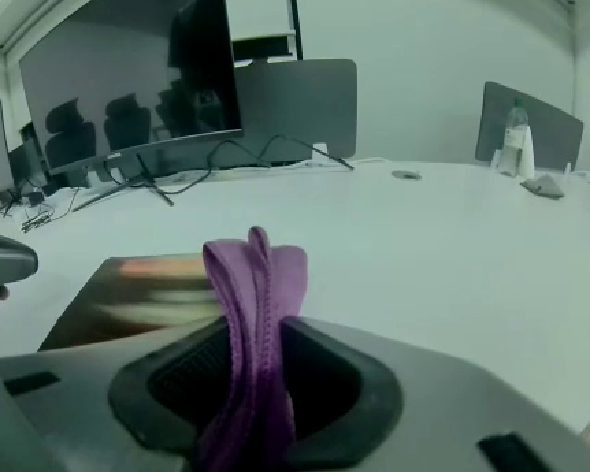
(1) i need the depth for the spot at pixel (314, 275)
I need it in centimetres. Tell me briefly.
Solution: Looks like 20.4 cm.
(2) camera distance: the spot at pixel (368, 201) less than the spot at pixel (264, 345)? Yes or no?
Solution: No.
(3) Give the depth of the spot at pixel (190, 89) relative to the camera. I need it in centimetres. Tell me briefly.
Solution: Roughly 27.6 cm.
